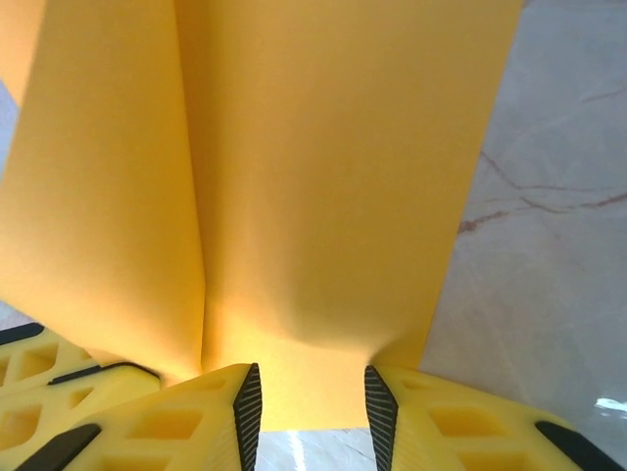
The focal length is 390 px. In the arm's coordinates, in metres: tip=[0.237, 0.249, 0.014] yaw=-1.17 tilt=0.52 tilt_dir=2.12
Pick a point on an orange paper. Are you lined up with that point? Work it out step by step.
Orange paper: pixel (294, 177)
Going straight down, the gripper lands at: (327, 363)
Offset right in the image ~ -0.007 m
Offset up in the image ~ 0.050 m
Image right, in the arm's axes = (cos(yaw), sin(yaw)) = (cos(-1.17), sin(-1.17)) = (0.390, -0.921)
Image up, in the arm's axes = (-sin(yaw), cos(yaw)) = (0.921, 0.390)
Move = offset right * image right + offset up * image up = -0.007 * (0.390, -0.921) + 0.050 * (0.921, 0.390) = (0.043, 0.026) m
New position = tip + move = (0.237, 0.249) + (0.043, 0.026) = (0.280, 0.275) m
Distance to move = sqrt(0.043**2 + 0.026**2) = 0.050 m
Lined up (within 0.02 m)? 0.050 >= 0.02, so no
